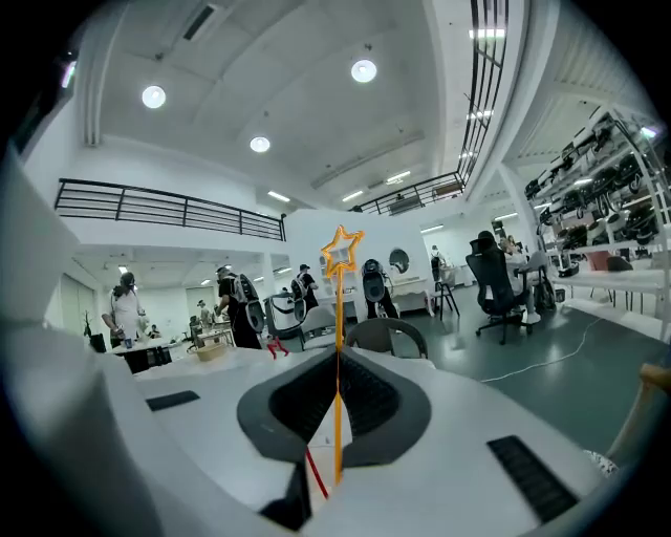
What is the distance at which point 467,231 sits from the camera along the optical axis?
14.812ft

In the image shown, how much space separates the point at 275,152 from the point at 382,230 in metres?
4.734

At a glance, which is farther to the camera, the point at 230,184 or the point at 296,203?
the point at 296,203

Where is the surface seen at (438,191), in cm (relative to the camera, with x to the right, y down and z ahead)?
(332.2, -263.4, 444.8)

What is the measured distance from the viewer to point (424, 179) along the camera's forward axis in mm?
7350

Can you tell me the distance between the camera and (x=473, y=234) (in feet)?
14.530

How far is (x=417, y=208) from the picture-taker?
4776 millimetres

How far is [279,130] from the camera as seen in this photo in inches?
151.87

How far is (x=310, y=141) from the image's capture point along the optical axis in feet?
15.065

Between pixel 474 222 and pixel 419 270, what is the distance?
139.84 inches

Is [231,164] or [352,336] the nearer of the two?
[352,336]

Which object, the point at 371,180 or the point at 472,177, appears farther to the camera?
the point at 371,180

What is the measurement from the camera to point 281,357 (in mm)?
633

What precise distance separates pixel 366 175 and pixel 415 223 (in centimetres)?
499.9

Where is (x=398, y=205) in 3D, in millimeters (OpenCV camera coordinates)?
(2052, -2241, 5012)

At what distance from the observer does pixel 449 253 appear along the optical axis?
4838 millimetres

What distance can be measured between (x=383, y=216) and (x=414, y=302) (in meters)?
2.141

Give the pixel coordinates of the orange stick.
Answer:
(339, 428)
